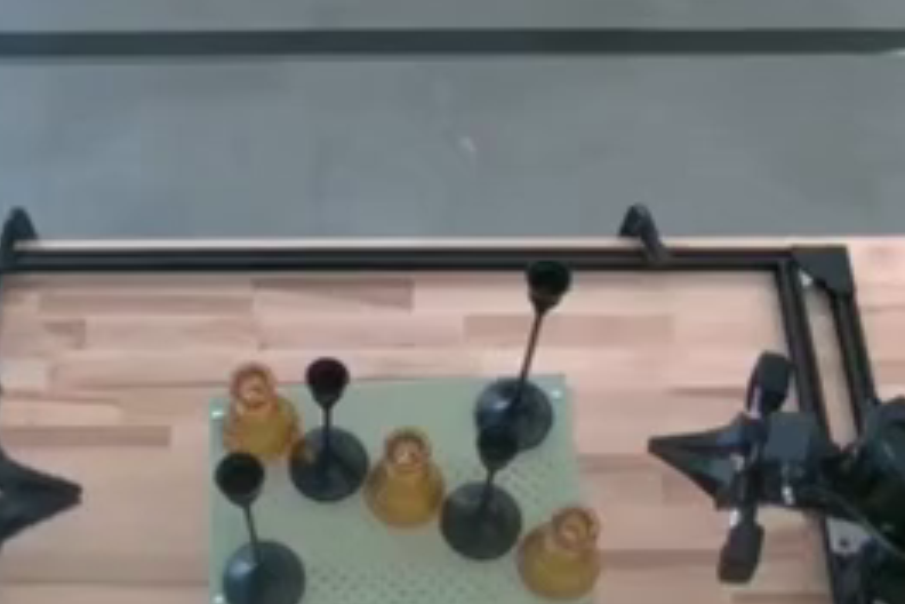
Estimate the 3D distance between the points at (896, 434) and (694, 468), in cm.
16.0
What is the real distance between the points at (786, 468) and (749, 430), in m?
0.078
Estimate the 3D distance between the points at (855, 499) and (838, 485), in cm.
1.7
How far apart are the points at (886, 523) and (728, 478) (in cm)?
12.8
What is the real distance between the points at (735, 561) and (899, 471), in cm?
13.7
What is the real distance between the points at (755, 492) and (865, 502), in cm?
8.2
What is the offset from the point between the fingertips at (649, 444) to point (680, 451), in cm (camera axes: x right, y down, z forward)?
2.2, 0.5, -1.6
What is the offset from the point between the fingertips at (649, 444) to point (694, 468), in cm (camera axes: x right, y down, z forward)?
3.1, 1.9, -2.1
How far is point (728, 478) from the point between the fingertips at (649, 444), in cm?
7.4
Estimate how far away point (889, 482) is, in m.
0.815
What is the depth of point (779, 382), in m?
0.898
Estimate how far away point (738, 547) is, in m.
0.855
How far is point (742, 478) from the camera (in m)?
0.895
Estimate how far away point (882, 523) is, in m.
0.871
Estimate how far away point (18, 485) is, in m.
0.810
